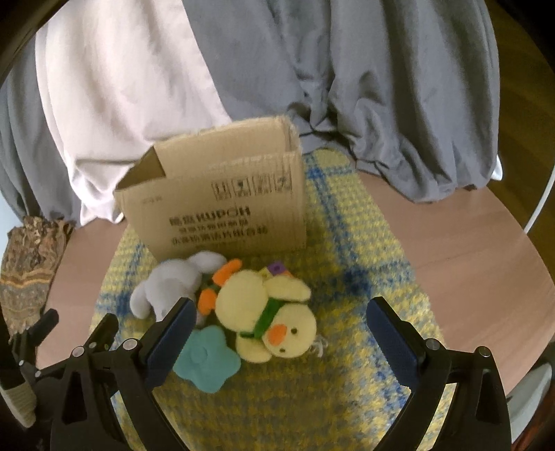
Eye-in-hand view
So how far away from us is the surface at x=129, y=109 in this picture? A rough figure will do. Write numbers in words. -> twelve inches
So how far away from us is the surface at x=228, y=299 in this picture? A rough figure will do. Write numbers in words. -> eight inches
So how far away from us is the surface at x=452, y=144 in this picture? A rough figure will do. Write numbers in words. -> twelve inches
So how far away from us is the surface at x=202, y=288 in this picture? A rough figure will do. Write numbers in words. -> ten inches
